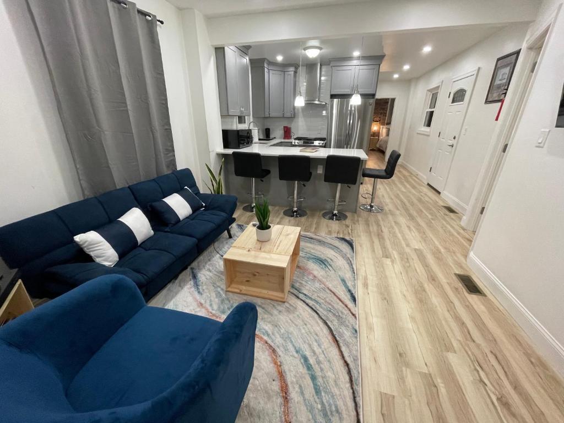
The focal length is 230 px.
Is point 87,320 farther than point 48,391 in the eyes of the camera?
Yes

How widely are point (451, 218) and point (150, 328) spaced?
13.5 ft

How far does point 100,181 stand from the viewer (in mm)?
2010

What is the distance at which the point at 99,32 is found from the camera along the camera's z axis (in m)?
1.94

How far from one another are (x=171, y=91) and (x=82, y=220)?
6.43 feet

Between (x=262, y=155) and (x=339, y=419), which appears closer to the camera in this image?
(x=339, y=419)

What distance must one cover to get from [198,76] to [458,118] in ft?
14.6

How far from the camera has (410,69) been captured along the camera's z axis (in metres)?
5.69

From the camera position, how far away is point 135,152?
229 centimetres

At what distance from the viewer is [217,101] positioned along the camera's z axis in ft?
11.6

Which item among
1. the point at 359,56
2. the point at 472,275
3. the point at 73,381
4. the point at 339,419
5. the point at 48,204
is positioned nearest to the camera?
the point at 73,381

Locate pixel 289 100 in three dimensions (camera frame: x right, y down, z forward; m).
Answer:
(0.18, -2.64, 5.41)

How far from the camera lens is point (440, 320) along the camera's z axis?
5.74ft

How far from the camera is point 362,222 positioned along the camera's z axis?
3.34 m

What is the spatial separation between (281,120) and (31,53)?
15.9 ft

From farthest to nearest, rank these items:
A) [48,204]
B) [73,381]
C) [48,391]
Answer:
[48,204], [73,381], [48,391]

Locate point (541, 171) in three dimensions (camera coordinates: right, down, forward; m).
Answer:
(1.89, -0.29, 1.65)

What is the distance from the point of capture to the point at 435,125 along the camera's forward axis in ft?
16.6

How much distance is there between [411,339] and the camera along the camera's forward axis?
1.59 meters

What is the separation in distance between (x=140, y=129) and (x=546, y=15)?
3.93 metres

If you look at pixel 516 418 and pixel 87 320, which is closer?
pixel 87 320

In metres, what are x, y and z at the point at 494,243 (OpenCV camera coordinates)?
(1.93, 0.29, 2.07)

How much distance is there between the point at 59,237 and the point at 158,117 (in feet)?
5.41
